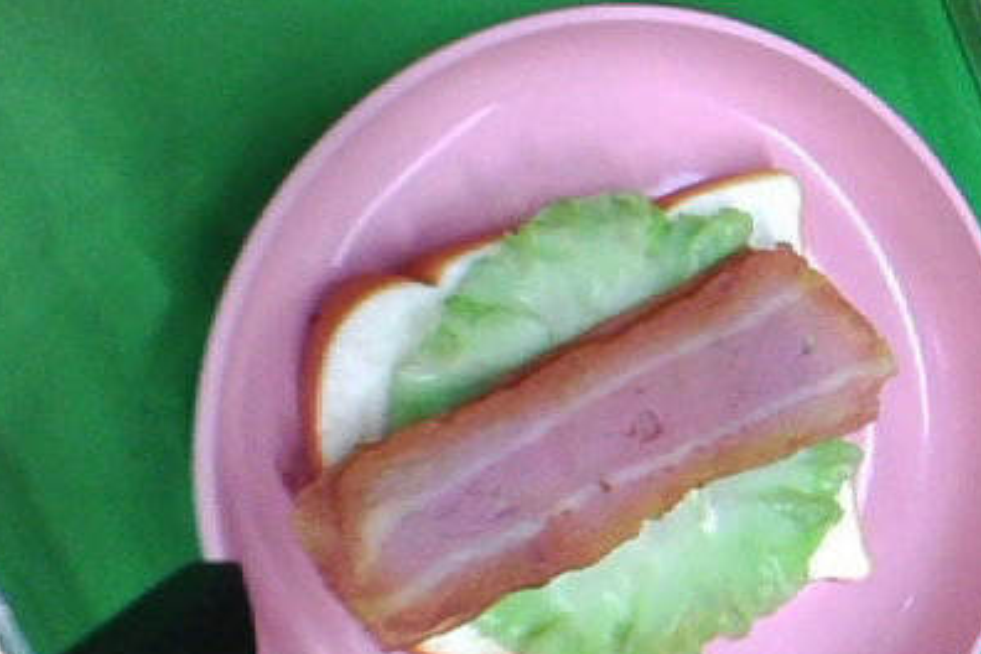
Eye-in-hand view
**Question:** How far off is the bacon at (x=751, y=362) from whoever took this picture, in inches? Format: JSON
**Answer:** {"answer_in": 12}

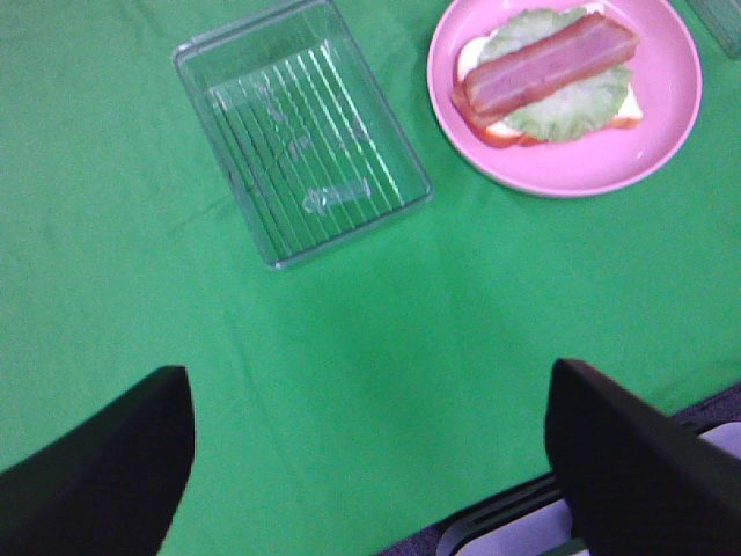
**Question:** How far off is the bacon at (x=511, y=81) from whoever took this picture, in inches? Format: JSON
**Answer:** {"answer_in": 17}

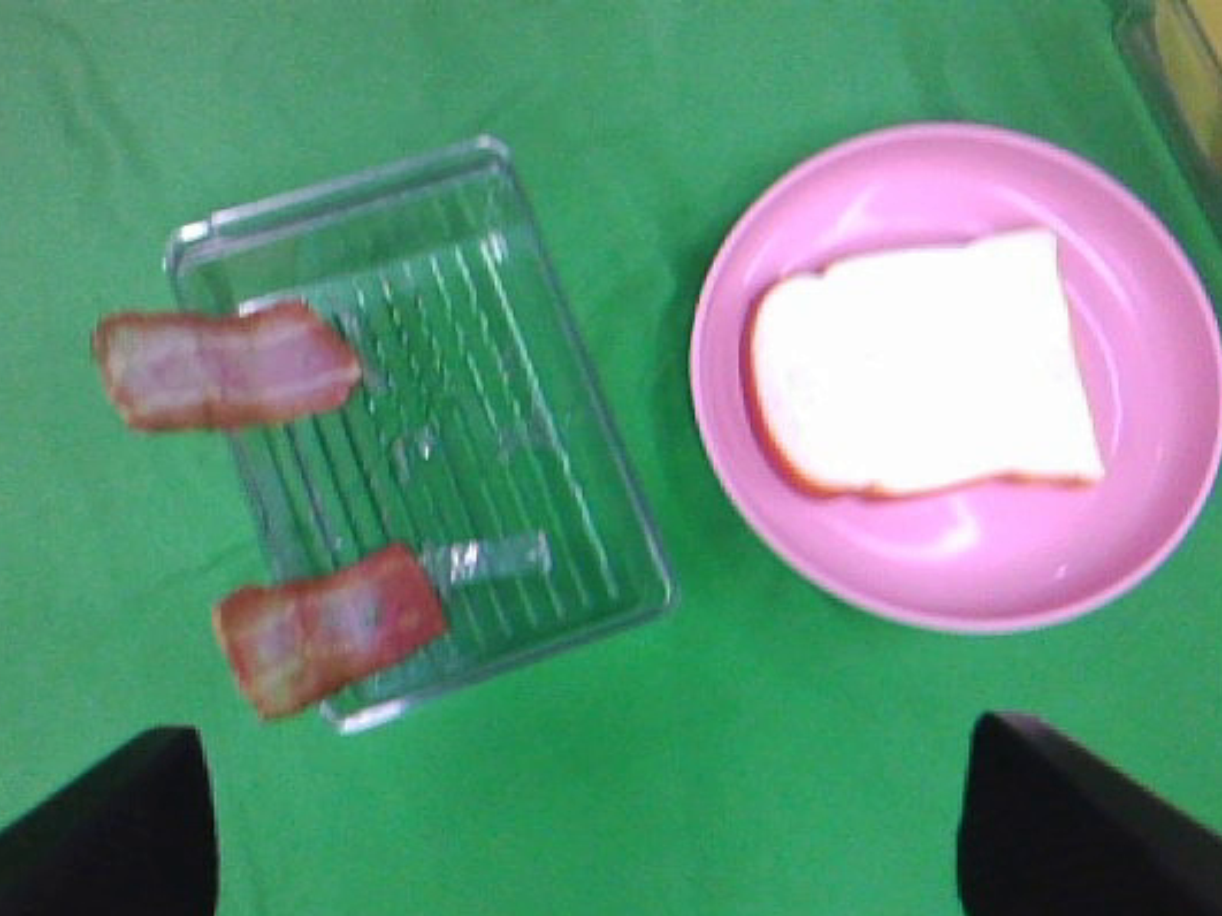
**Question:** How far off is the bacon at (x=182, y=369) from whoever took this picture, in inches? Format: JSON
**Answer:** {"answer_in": 15}

